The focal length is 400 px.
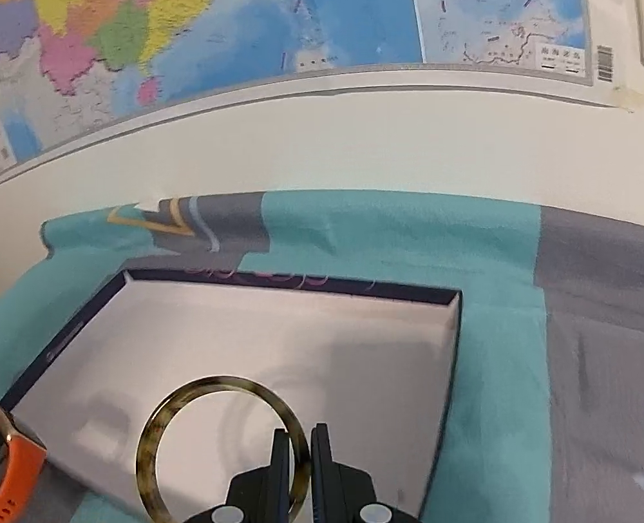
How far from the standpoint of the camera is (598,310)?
238 mm

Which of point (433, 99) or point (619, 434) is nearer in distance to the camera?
point (619, 434)

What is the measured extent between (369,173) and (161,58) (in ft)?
0.792

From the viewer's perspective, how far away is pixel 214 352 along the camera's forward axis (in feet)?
0.873

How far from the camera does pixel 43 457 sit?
0.409ft

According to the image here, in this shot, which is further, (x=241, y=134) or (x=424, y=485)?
(x=241, y=134)

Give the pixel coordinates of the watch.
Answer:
(2, 477)

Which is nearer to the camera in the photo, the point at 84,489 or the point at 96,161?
the point at 84,489

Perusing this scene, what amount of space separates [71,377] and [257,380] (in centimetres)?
16.6

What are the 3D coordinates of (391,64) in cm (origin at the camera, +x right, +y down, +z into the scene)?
(5.7, -16.1, 28.8)

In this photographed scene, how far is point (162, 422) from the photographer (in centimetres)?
12.3

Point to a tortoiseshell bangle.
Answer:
(160, 445)

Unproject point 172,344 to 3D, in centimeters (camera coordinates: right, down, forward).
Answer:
(-11.4, 6.1, 28.0)

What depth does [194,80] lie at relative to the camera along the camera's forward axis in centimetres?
35.1

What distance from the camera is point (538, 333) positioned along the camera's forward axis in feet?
0.747

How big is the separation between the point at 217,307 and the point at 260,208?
0.390 feet

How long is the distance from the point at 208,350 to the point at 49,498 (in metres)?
0.157

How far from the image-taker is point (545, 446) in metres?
0.165

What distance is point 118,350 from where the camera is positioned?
287 millimetres
